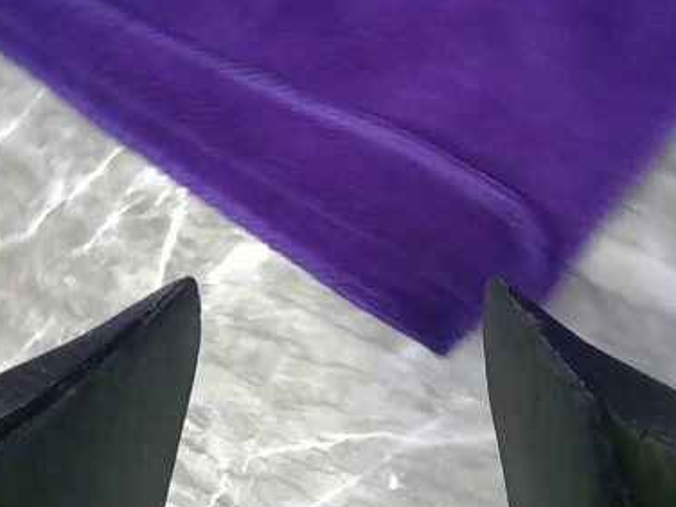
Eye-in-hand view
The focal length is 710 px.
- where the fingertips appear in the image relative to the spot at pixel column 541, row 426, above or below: above
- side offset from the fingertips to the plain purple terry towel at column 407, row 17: 1.6 centimeters right
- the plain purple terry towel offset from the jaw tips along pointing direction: 6.7 centimeters
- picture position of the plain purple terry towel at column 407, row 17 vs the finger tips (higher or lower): higher
